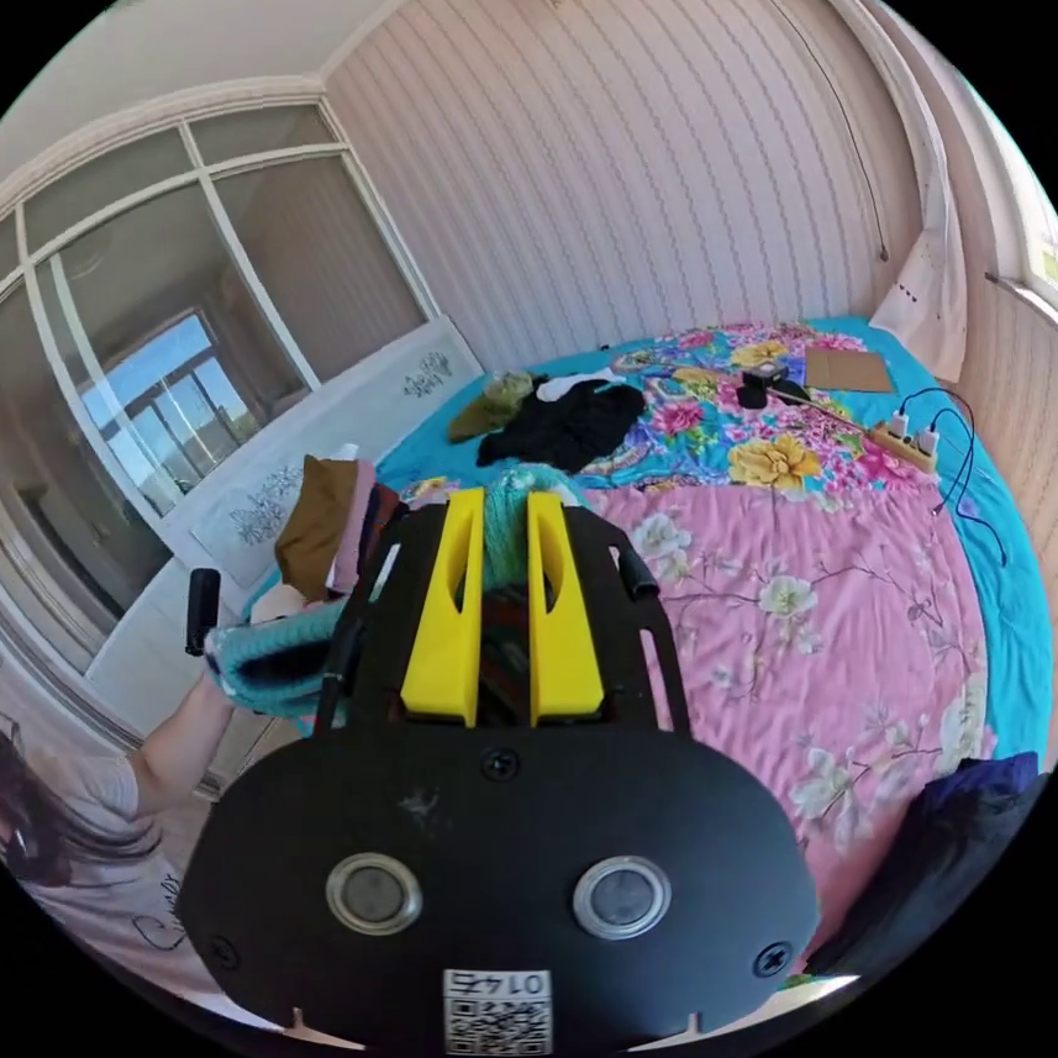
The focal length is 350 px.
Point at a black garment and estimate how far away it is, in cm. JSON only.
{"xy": [584, 425], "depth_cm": 111.4}
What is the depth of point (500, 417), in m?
1.49
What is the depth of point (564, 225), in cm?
138.3
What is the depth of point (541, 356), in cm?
199.6
